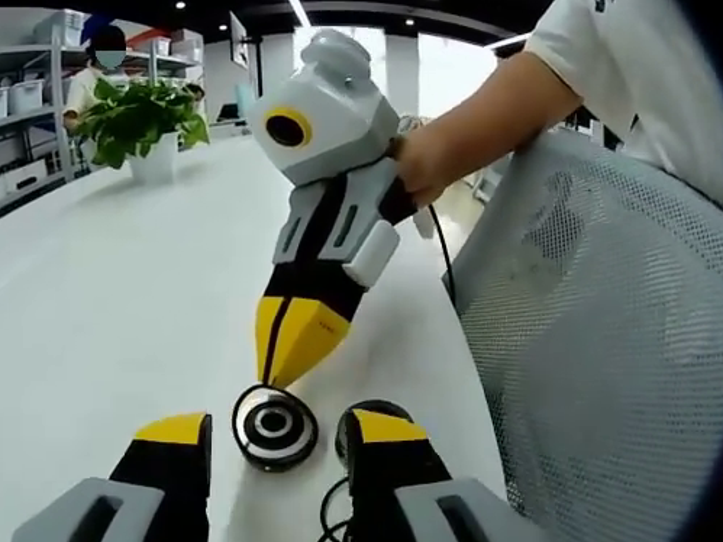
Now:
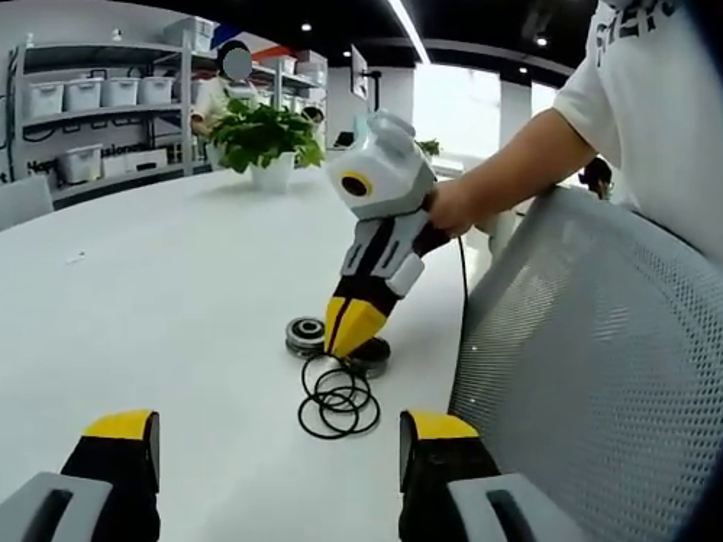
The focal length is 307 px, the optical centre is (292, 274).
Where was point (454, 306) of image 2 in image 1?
[434, 301]
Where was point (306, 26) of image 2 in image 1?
[180, 4]
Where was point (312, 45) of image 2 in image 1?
[186, 23]
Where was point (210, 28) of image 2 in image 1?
[80, 20]
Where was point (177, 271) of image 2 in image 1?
[52, 334]
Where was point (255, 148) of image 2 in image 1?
[131, 136]
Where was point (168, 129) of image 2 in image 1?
[44, 137]
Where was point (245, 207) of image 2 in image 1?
[127, 210]
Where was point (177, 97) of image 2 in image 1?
[49, 100]
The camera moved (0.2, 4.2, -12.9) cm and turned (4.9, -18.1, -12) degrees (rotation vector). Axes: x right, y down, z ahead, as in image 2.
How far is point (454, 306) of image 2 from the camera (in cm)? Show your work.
Same point in image 1: (434, 301)
Lens distortion: too large to triangulate
Depth by eye ≈ 34.0 cm
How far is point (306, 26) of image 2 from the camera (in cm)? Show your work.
Same point in image 1: (180, 4)
Lens distortion: too large to triangulate
Depth by eye ≈ 349.4 cm
